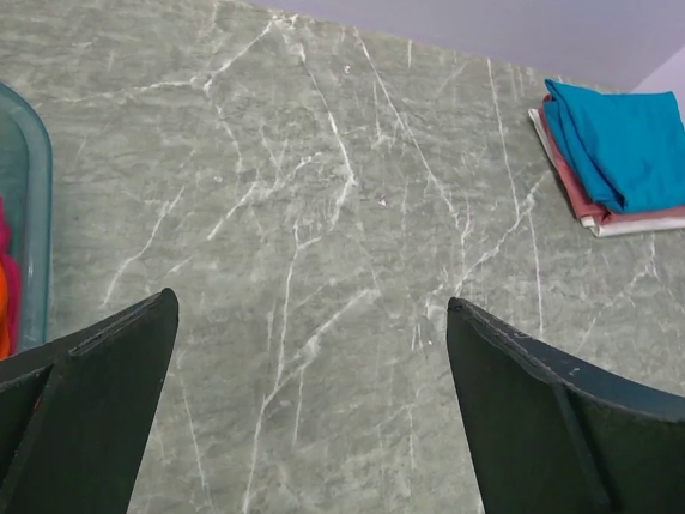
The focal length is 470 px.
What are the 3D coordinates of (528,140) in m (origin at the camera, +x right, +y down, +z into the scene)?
(0.271, -0.169, 0.685)

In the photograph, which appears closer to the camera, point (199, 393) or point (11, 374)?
point (11, 374)

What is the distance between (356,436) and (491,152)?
427 millimetres

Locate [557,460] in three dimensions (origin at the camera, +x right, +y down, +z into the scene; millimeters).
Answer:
(35, 34, 78)

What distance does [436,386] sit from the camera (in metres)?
0.44

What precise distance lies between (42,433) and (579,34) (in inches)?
34.81

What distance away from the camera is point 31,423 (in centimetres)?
7.7

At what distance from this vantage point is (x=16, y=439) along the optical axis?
0.07 m

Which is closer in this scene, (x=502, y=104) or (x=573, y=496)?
(x=573, y=496)

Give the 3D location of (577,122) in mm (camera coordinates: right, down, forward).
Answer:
(317, -181, 634)

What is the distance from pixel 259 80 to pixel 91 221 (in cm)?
25.0

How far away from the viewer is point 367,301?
44.9 centimetres

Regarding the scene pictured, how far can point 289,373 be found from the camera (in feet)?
1.27

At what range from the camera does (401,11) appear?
0.64 m

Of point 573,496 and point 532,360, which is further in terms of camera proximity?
point 532,360

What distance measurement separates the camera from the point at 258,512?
1.089ft

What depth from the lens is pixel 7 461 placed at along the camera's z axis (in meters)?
0.07

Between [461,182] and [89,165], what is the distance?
41.2 centimetres

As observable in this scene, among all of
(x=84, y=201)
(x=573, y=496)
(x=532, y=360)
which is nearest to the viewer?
(x=573, y=496)

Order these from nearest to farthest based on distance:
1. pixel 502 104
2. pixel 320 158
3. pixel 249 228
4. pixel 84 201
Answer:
pixel 84 201 → pixel 249 228 → pixel 320 158 → pixel 502 104

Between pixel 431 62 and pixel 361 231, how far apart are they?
34.0 cm

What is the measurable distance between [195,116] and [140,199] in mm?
114

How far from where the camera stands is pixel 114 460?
0.11 meters
